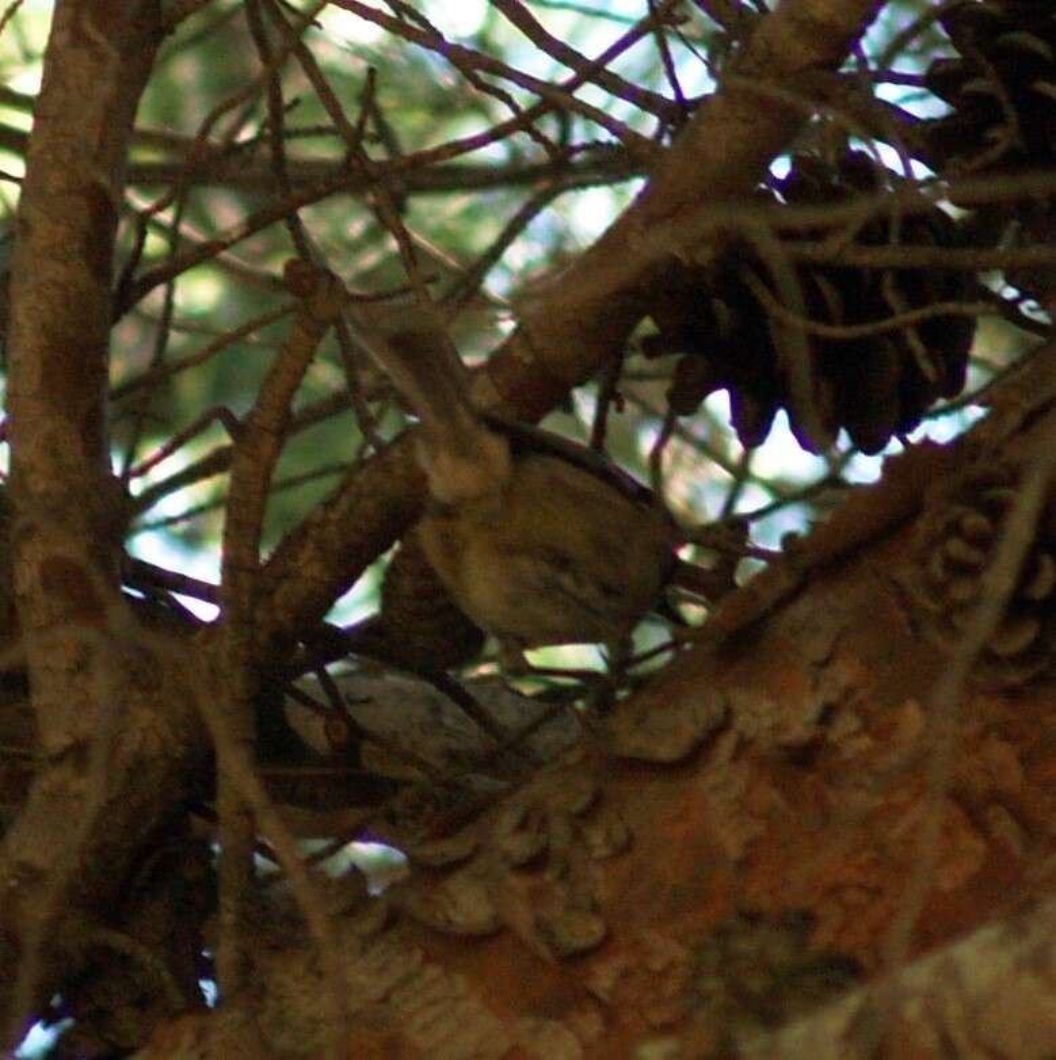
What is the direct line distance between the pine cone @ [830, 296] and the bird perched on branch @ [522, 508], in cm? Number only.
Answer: 9.9
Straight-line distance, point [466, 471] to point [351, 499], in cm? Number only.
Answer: 6.6
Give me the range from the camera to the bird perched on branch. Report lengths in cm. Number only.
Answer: 74.7
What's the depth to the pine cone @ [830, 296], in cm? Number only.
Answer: 77.5
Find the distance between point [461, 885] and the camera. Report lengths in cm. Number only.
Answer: 71.7
